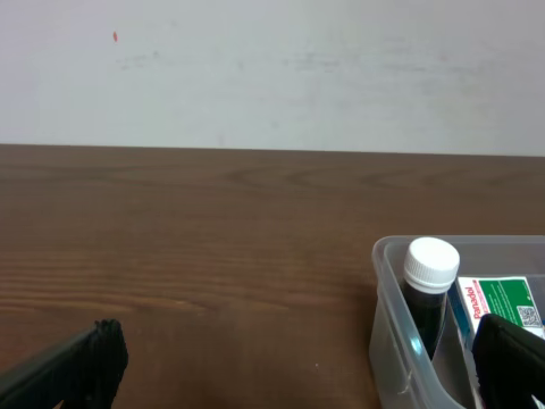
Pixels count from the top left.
Input: Guess how far the surface at column 359, row 73 is from the lens. Measure in mm. A rough figure will do.
Output: 548
Input: What's the z-distance of the surface at column 185, row 138 from the camera? Measure in mm. A rough figure will do.
Output: 608
Input: Estimate the distance from the camera to the surface at column 447, row 76. Measure in mm. A rough figure will do.
Output: 549
